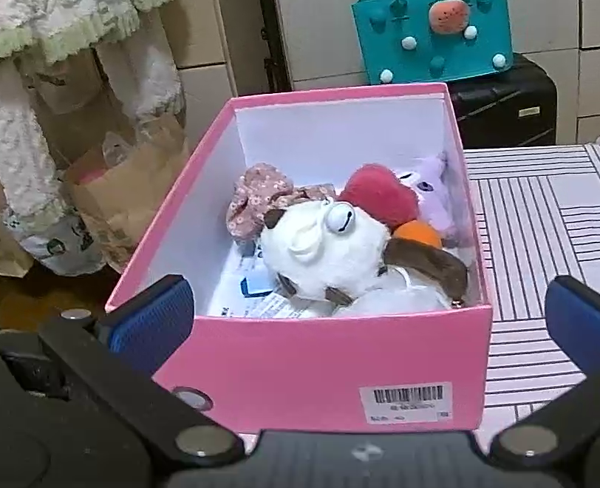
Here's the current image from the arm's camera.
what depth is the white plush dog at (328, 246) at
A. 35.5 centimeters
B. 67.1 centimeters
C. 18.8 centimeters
A
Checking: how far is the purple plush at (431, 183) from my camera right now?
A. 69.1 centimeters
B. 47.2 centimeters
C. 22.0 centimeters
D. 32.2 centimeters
B
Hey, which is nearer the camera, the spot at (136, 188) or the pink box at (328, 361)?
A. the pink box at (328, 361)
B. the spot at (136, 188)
A
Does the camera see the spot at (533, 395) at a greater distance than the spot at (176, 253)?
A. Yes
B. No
B
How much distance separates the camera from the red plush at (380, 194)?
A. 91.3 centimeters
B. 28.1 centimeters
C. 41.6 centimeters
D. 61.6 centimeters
C
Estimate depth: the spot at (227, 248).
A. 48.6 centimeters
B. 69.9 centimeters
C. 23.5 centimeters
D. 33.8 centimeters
A
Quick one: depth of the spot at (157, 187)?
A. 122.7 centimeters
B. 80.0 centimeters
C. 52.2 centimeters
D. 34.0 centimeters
A
